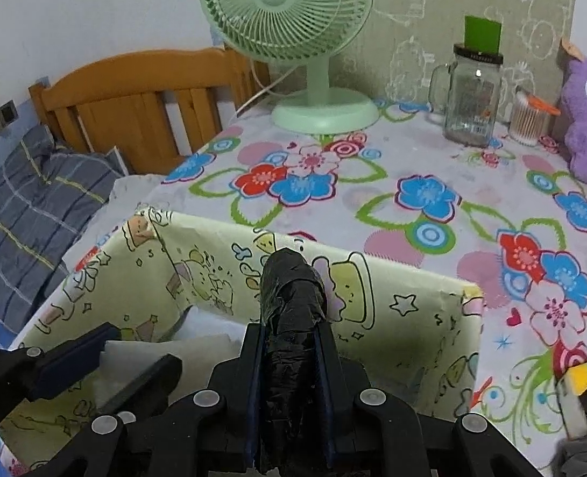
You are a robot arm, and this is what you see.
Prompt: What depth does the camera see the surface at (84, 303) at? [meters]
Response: about 0.155 meters

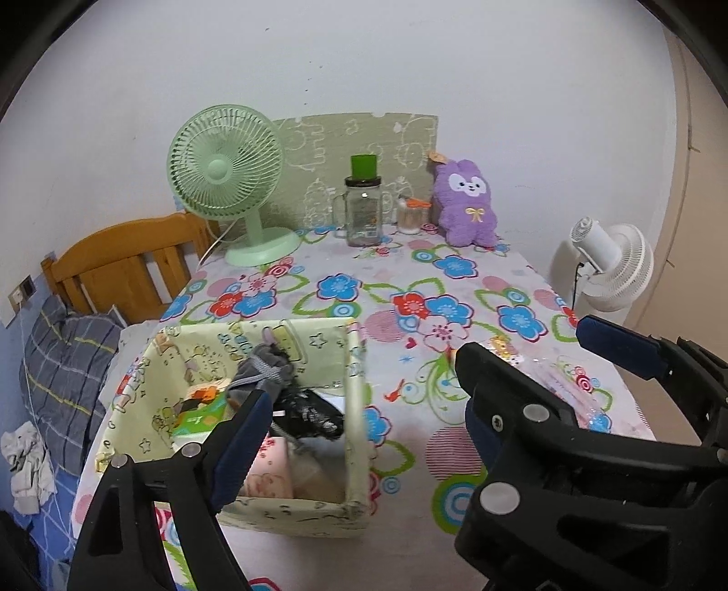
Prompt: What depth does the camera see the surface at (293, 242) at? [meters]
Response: about 0.577 meters

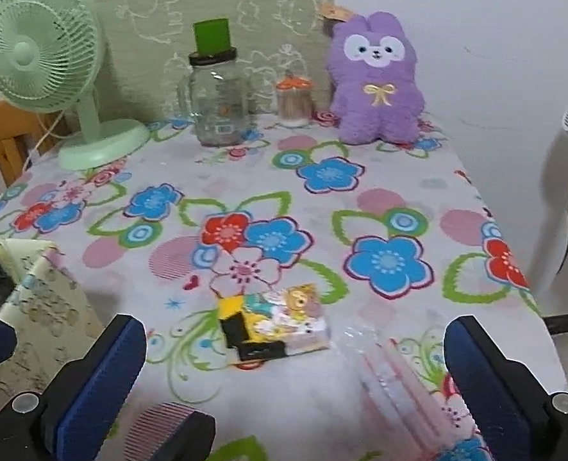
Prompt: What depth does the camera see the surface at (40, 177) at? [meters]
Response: about 0.569 meters

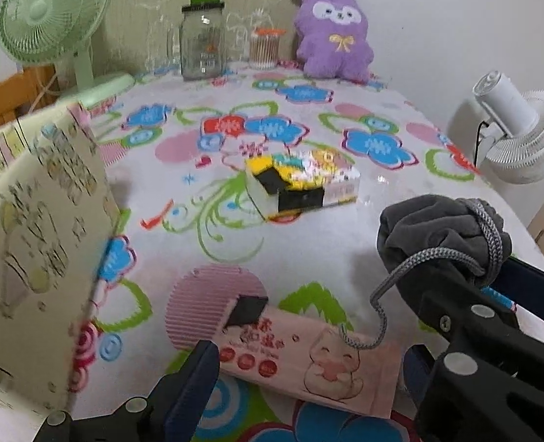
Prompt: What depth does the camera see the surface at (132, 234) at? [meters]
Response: about 0.200 meters

